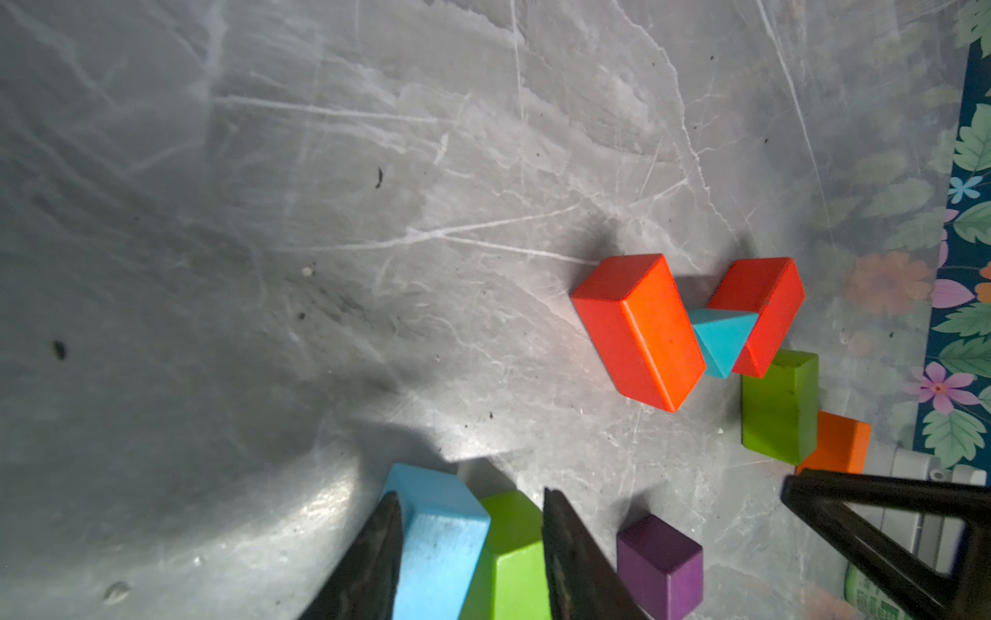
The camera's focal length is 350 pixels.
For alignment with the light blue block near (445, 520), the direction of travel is left.
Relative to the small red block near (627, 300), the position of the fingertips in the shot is lower.
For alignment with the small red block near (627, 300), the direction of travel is right.
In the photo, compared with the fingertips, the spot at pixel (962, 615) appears lower.
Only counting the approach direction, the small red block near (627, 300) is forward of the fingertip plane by 6 cm.
